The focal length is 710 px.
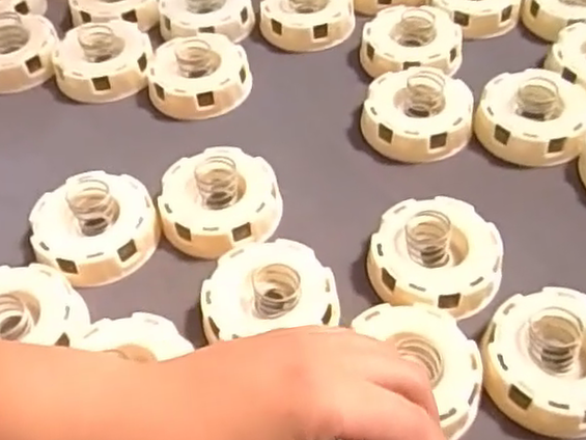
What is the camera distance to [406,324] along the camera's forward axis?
0.331 m

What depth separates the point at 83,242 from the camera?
378 millimetres

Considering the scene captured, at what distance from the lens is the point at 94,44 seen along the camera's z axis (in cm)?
48.8

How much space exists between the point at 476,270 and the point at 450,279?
0.014 meters

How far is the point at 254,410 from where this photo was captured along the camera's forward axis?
22.5 centimetres

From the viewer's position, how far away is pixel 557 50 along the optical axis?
18.00 inches

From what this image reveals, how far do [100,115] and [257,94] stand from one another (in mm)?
106

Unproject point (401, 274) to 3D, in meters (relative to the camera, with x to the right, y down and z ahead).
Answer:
(0.054, 0.027, 0.351)

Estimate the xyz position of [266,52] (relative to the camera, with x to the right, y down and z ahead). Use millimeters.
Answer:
(-19, -120, 510)

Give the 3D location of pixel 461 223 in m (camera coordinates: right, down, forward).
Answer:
(0.088, 0.002, 0.369)

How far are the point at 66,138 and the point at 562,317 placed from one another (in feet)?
1.043

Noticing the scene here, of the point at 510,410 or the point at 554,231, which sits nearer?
the point at 510,410

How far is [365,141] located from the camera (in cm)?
43.8

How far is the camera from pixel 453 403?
0.997 ft

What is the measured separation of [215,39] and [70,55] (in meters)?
0.099

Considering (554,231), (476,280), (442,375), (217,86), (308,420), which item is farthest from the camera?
(217,86)

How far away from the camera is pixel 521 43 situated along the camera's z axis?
49.4 centimetres

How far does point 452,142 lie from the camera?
42.3 centimetres

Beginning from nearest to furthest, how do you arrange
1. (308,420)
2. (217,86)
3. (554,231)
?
(308,420) < (554,231) < (217,86)

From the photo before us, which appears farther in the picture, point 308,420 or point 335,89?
point 335,89

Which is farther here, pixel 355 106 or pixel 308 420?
pixel 355 106

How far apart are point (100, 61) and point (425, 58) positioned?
0.709ft

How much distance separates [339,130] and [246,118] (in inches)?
2.46
